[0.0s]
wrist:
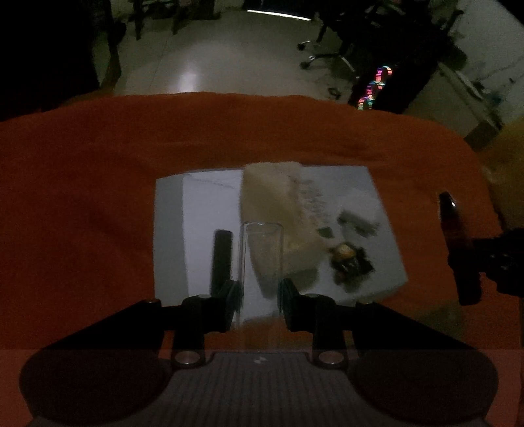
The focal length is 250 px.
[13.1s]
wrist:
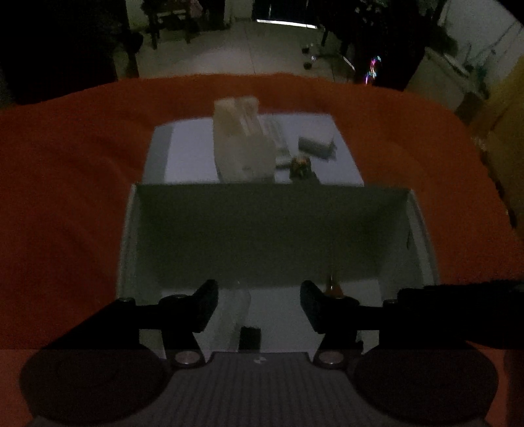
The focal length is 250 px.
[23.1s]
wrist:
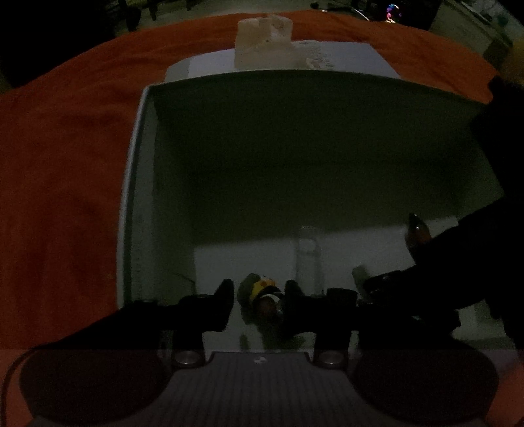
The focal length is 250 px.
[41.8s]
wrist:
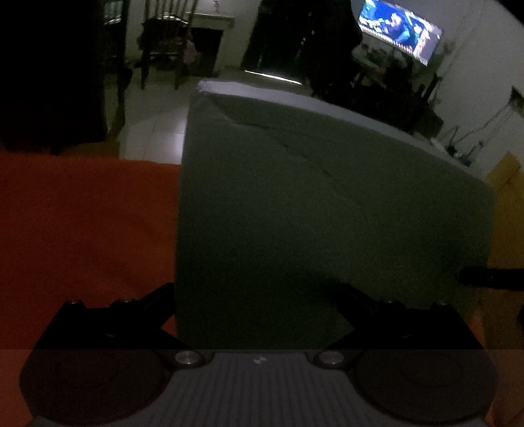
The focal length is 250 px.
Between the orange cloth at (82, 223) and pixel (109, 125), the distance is 0.94 m.
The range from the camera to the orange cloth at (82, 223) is 0.42 m.
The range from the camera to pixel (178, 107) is 1.68 m.
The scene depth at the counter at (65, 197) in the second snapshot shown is 0.36 m.
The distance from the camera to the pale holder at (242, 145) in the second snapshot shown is 0.34 m.
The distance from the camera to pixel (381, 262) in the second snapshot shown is 0.36 m.
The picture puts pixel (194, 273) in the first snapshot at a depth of 0.32 m.
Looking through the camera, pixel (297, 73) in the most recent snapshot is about 2.64 m away.
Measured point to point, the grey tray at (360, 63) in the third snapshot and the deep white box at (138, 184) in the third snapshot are 0.40 m apart.
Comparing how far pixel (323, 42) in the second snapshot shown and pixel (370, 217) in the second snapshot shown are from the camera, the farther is pixel (323, 42) in the second snapshot shown.
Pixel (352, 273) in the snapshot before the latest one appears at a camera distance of 0.23 m.
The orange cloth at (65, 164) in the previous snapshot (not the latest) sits 0.28 m from the camera.
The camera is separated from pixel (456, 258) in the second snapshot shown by 0.39 m.
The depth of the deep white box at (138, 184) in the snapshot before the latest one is 0.12 m.
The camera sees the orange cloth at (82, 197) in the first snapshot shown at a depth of 0.33 m.
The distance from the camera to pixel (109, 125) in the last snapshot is 1.05 m.
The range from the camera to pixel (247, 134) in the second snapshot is 0.33 m.
